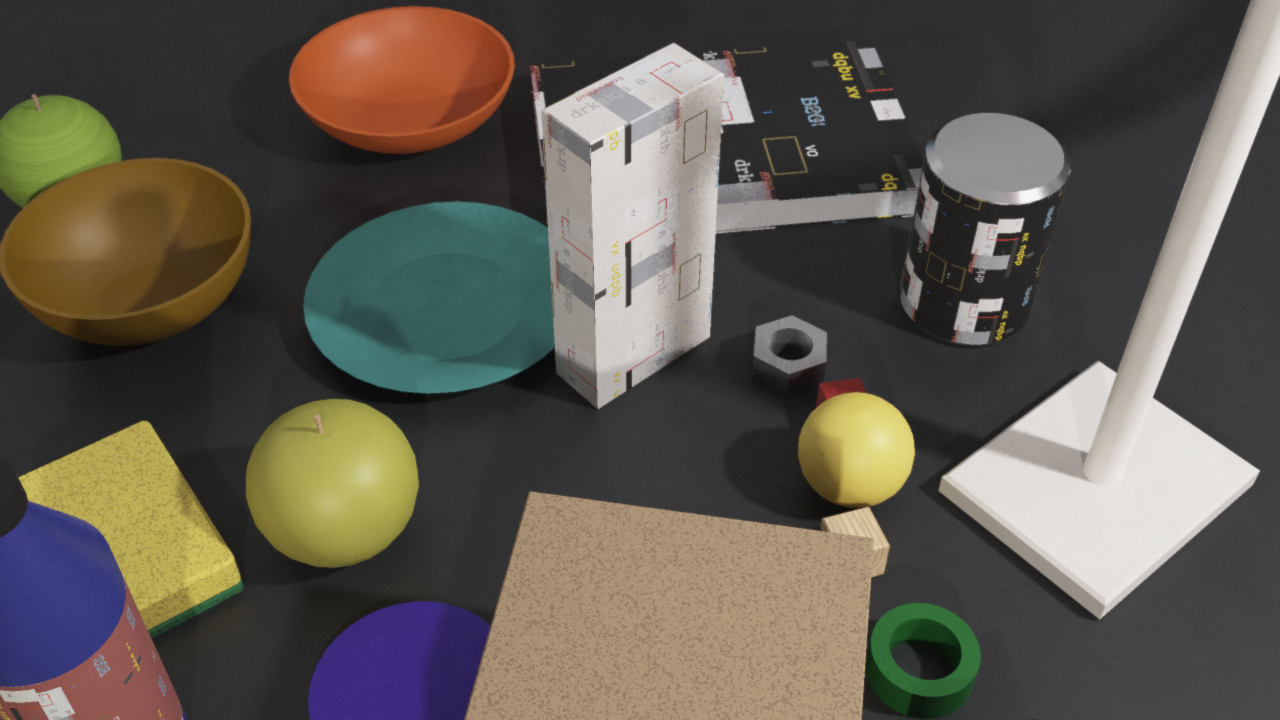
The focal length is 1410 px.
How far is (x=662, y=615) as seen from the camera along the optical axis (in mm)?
549

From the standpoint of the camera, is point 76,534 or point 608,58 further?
point 608,58

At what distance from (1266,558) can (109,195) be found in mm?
657

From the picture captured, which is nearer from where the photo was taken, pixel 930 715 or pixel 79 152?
pixel 930 715

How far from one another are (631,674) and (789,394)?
0.855 feet

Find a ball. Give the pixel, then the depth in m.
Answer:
[856, 450], 0.670 m

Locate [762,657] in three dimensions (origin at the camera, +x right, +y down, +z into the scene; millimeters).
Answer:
(46, 113, 536)

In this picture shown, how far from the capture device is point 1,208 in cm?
86.7

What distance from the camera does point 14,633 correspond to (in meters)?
0.498

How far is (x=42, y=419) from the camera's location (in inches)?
29.46

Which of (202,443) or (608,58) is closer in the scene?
(202,443)

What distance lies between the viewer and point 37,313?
73.9 centimetres

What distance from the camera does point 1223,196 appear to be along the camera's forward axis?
22.33 inches

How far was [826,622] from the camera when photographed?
1.796 ft

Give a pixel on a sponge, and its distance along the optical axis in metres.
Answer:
(143, 523), 0.669 metres

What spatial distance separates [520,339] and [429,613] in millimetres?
177

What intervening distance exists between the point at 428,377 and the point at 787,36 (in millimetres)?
405

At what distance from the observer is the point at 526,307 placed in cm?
80.0

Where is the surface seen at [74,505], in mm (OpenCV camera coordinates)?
(-270, 70, 676)
